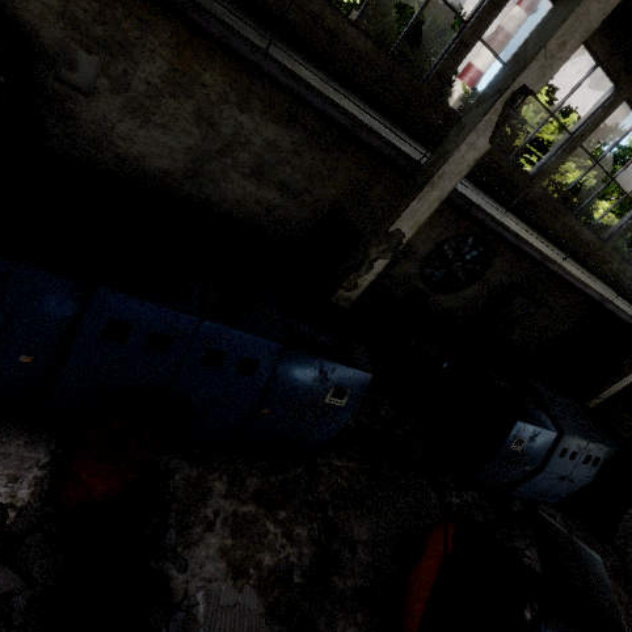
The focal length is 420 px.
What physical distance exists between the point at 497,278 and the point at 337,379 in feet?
29.3

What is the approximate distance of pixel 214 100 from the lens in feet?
26.0

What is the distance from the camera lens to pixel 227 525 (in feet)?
17.1

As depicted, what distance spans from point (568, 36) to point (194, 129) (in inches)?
256

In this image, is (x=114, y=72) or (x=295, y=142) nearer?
(x=114, y=72)

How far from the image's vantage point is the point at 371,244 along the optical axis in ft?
24.3

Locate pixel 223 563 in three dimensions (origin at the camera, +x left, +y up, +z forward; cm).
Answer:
(101, -274, 491)

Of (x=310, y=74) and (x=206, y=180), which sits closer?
(x=310, y=74)

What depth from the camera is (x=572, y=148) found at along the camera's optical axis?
987cm

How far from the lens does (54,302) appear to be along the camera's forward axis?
4.09m

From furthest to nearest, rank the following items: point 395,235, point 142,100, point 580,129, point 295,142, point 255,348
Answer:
1. point 580,129
2. point 295,142
3. point 142,100
4. point 395,235
5. point 255,348

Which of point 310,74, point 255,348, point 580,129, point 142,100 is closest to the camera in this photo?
point 255,348

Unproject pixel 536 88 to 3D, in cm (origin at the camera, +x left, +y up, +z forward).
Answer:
(-320, 329, 572)

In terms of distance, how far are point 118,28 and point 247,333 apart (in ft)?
19.7

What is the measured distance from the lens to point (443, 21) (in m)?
20.7

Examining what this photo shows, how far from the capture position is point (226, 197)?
9361 millimetres

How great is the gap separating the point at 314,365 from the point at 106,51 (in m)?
6.50

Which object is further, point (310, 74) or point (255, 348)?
point (310, 74)

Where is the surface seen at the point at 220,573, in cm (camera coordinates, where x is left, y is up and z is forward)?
(102, -280, 482)

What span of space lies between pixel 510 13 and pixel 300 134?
91.0 metres

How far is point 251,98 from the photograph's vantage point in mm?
8015

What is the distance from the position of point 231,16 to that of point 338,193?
4589 millimetres

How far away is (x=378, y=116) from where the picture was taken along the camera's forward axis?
8.00 meters
